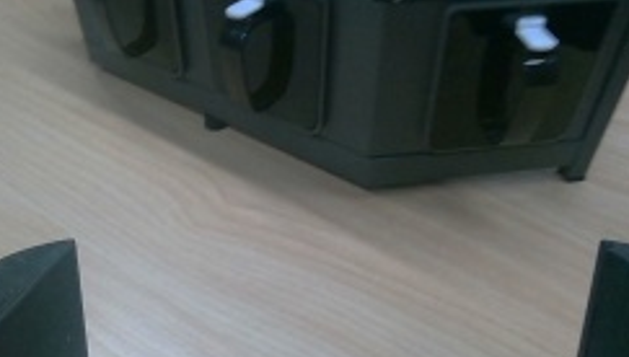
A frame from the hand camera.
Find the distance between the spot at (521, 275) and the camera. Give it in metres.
roughly 0.30 m

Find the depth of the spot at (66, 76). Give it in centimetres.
roughly 44 cm

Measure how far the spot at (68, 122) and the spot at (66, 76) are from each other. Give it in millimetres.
roughly 66 mm

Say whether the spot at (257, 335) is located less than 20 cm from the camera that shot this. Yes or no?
no

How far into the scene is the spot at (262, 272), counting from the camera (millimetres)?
roughly 296 mm

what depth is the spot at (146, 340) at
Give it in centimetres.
roughly 26 cm

